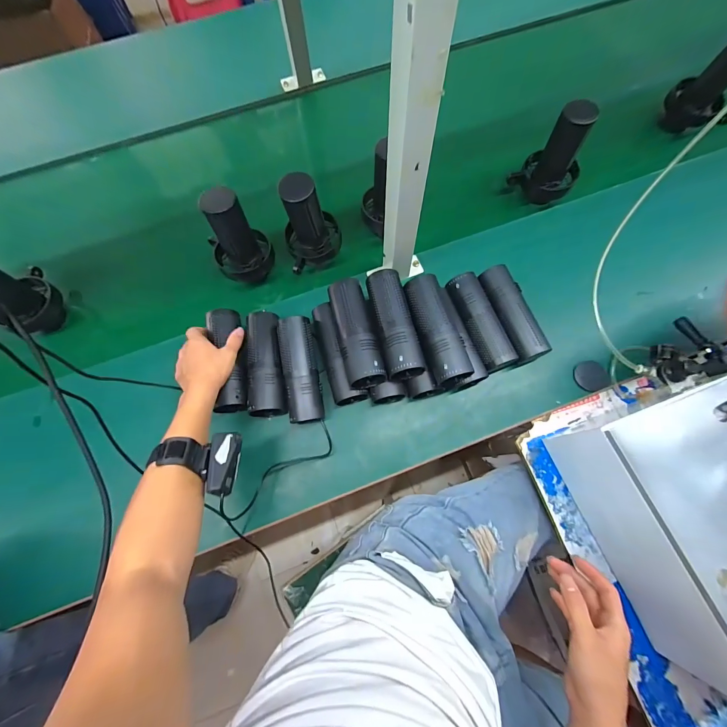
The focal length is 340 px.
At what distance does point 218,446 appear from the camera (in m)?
0.404

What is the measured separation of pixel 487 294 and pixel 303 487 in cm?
43.7

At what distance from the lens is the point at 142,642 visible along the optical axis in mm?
217

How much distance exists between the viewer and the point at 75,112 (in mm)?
1149

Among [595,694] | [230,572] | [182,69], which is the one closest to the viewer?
[595,694]

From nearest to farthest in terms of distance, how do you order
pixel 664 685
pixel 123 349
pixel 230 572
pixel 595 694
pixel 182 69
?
1. pixel 595 694
2. pixel 664 685
3. pixel 123 349
4. pixel 230 572
5. pixel 182 69

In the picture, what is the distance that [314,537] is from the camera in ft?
3.799

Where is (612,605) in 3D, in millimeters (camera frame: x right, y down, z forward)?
(283, 274, 382)

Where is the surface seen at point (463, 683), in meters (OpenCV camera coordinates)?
(0.100, 0.320, 0.337)

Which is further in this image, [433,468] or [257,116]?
[257,116]

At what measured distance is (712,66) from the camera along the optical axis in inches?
24.90

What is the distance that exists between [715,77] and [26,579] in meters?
1.527

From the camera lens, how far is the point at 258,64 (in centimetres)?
133.4

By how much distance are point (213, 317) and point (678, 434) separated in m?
0.652

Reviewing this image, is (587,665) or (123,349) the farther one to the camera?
(123,349)

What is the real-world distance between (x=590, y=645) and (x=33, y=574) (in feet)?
2.712

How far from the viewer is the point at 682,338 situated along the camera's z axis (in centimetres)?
49.8

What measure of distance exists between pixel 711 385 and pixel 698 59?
2.807ft

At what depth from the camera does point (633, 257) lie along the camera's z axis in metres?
0.572

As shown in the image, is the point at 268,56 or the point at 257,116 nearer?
the point at 268,56

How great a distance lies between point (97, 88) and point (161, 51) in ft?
0.835

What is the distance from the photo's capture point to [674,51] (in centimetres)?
80.4

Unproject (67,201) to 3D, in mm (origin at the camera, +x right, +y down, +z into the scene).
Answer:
(-1327, -724, 1507)
